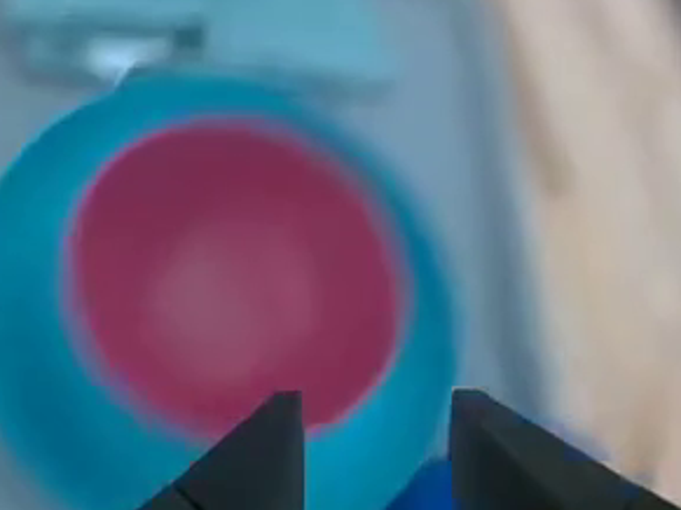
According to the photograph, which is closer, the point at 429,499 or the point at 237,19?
the point at 429,499

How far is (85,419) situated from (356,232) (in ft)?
0.515

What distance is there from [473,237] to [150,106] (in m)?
0.216

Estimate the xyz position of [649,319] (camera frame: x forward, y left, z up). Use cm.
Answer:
(53.1, -21.2, -4.5)

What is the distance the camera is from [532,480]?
3.00 inches

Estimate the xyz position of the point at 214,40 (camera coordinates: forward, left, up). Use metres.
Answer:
(0.463, 0.077, 0.129)

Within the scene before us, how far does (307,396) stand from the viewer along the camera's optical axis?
34.8cm

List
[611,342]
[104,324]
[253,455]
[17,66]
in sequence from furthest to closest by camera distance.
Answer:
1. [611,342]
2. [17,66]
3. [104,324]
4. [253,455]

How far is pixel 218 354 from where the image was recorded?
38.2cm

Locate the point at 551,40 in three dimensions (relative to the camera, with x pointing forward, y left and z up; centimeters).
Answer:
(60.2, -16.2, 16.5)

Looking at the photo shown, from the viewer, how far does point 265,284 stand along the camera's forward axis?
0.397 meters

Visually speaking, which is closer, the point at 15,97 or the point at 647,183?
the point at 15,97

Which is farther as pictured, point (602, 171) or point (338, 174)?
point (602, 171)

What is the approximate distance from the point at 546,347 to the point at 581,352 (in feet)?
0.176

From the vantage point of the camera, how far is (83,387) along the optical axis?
35.6 centimetres

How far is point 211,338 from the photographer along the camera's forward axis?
0.385 metres

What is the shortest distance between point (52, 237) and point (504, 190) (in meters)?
0.277

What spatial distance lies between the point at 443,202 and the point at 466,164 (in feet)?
0.124

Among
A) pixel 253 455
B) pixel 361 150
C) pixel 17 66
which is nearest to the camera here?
pixel 253 455

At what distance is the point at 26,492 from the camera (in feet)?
1.092

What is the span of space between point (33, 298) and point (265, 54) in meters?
0.211

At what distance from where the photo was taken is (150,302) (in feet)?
1.236

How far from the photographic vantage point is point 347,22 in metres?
0.514
